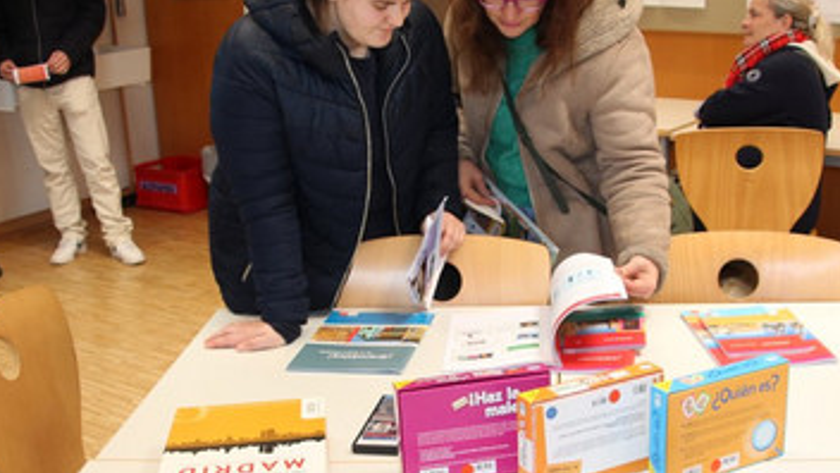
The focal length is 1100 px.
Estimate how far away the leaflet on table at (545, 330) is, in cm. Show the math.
Edge pixels: (449, 327), (644, 327)
Actual size ≈ 32.7 cm
Size in pixels = 644 − 449 = 195 px
Depth = focal length × actual size / size in pixels = 1100 × 32.7 / 195 = 184.5 cm
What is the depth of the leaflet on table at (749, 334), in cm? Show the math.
Edge pixels: (682, 313), (834, 359)
Actual size ≈ 27.3 cm
Size in pixels = √((834 − 682)² + (359 − 313)²) = 159 px
Depth = focal length × actual size / size in pixels = 1100 × 27.3 / 159 = 188.9 cm
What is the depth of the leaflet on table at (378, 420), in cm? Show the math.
Edge pixels: (384, 394), (384, 455)
Actual size ≈ 8.9 cm
Size in pixels = 455 − 394 = 61 px
Depth = focal length × actual size / size in pixels = 1100 × 8.9 / 61 = 160.5 cm
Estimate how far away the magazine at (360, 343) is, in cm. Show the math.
Edge pixels: (288, 370), (433, 314)
Actual size ≈ 27.3 cm
Size in pixels = √((433 − 288)² + (370 − 314)²) = 155 px
Depth = focal length × actual size / size in pixels = 1100 × 27.3 / 155 = 193.7 cm
